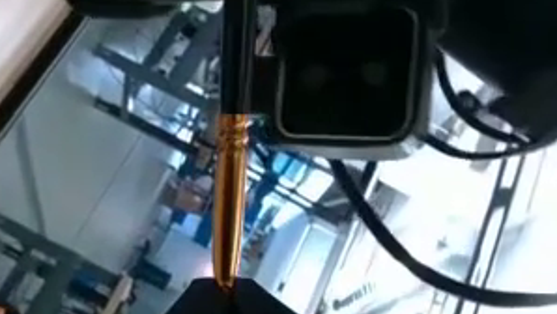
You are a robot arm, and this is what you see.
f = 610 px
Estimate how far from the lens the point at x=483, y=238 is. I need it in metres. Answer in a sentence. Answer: From where the picture was taken, the point at x=483, y=238 is about 3.626 m away.
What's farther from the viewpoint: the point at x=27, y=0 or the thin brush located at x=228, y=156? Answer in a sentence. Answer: Looking at the point at x=27, y=0 and the thin brush located at x=228, y=156, the one further back is the point at x=27, y=0.
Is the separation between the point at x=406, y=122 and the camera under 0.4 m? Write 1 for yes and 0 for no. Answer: 1
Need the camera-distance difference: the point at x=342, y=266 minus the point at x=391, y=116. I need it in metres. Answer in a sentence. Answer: In this image, the point at x=342, y=266 is behind the point at x=391, y=116 by roughly 4.143 m.
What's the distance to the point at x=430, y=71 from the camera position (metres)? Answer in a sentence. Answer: Seen from the camera, the point at x=430, y=71 lies at a depth of 0.196 m.
